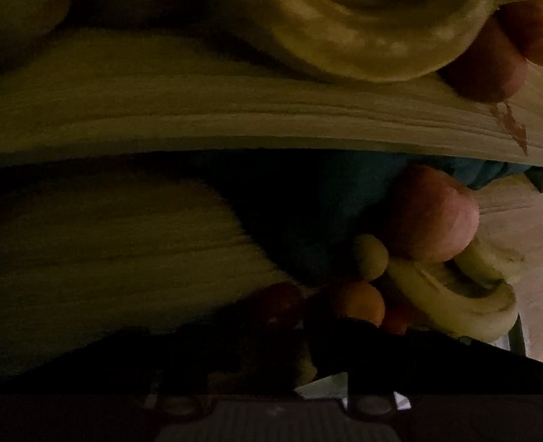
Let me check the distance from the surface at (142, 207) to the surface at (228, 129). Report lengths in cm. Reply in plain English.
=> I'd say 7.1 cm.
Let me check the distance from the surface at (99, 312) to the surface at (81, 93). Report lengths in cm. Reply in plain English.
=> I'd say 10.0 cm.
Let me check the distance from the surface at (36, 126) to the surface at (51, 68). Report lengths in cm. Reply in plain English.
=> I'd say 2.5 cm.
From the camera, how far is the surface at (36, 126)? Report lengths in cm. Reply in plain English.
=> Close to 9.3 cm.
What's the range from the camera to the surface at (198, 96)? Report lengths in cm. Reply in plain English.
=> About 11.7 cm from the camera.
